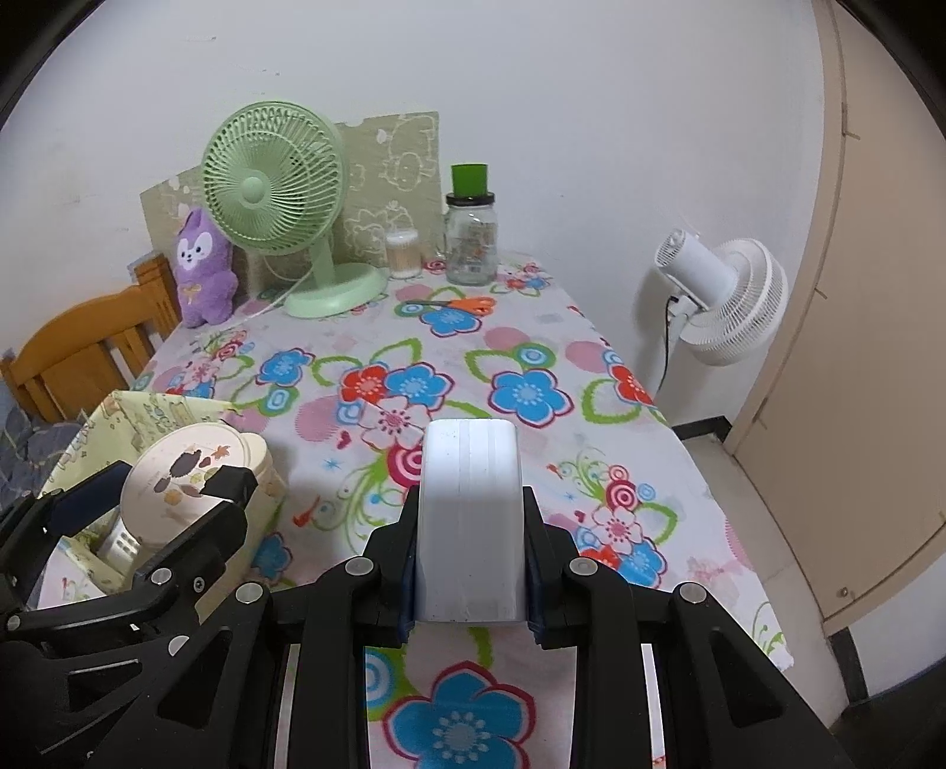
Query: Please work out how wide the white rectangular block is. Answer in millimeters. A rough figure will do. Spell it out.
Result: twenty-seven millimetres
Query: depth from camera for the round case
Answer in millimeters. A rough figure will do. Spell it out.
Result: one hundred seventeen millimetres
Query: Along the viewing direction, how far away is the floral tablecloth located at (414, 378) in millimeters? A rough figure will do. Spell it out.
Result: three hundred seventy-two millimetres
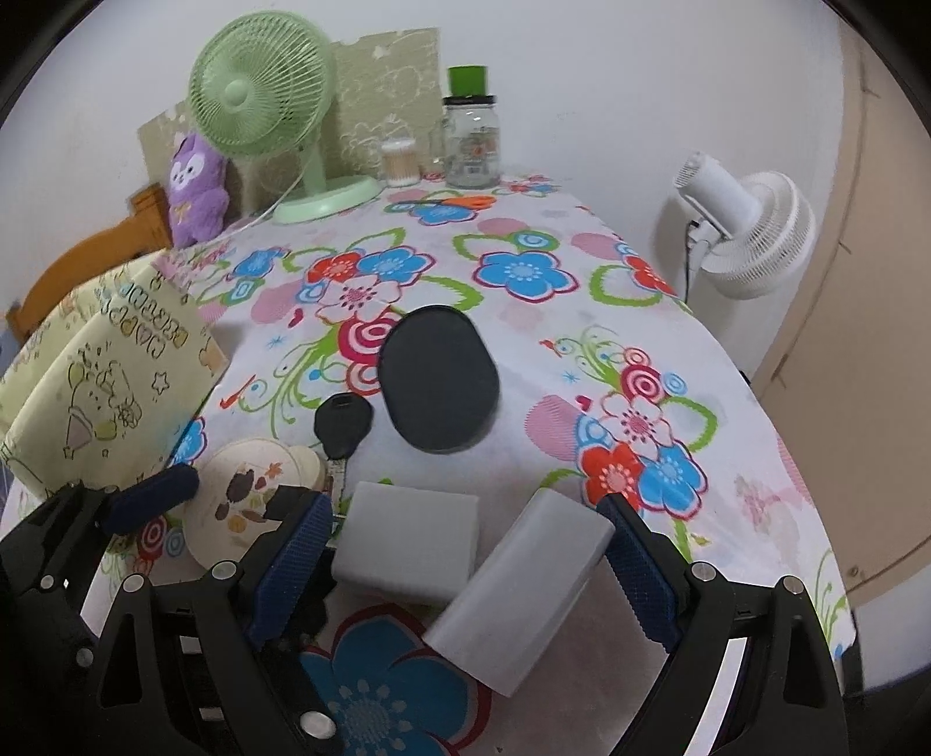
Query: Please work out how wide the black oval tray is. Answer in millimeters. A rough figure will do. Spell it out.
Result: fifty-five millimetres
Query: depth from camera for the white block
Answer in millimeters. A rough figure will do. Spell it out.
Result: one hundred nine millimetres
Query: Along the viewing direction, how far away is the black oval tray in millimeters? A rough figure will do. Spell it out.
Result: one hundred sixty-one millimetres
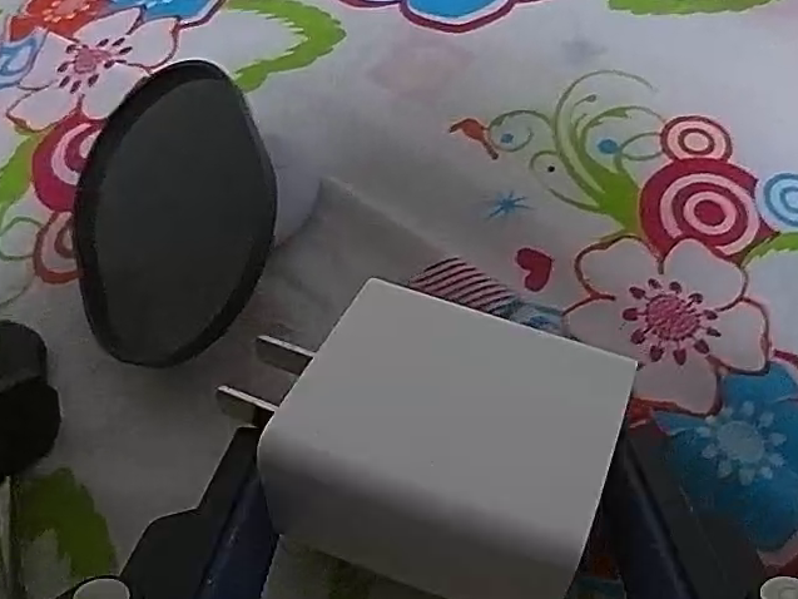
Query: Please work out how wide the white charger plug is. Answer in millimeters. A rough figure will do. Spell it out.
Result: forty-five millimetres
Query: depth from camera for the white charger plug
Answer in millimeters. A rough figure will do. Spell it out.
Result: ninety-eight millimetres
